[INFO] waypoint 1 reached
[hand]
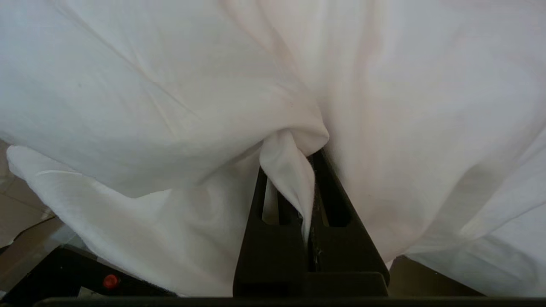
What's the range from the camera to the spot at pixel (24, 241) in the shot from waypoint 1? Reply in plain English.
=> The camera is separated from the spot at pixel (24, 241) in the shot from waypoint 1 by 59cm.
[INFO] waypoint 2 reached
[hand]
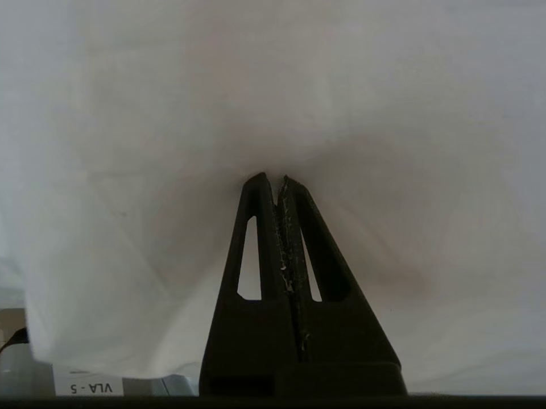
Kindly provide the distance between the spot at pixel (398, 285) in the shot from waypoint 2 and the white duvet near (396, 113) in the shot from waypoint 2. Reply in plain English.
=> The distance of the spot at pixel (398, 285) in the shot from waypoint 2 from the white duvet near (396, 113) in the shot from waypoint 2 is about 8cm.
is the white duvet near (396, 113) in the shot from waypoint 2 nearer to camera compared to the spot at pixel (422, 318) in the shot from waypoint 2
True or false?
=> True.
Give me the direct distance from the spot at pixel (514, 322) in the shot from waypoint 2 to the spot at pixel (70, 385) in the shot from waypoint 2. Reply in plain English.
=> The spot at pixel (514, 322) in the shot from waypoint 2 and the spot at pixel (70, 385) in the shot from waypoint 2 are 57cm apart.
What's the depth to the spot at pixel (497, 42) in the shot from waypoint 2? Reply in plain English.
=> The spot at pixel (497, 42) in the shot from waypoint 2 sits 11cm from the camera.
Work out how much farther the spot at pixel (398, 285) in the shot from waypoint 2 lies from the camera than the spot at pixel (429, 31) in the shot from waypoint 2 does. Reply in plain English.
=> The difference in camera distance, the spot at pixel (398, 285) in the shot from waypoint 2 minus the spot at pixel (429, 31) in the shot from waypoint 2, is 6cm.
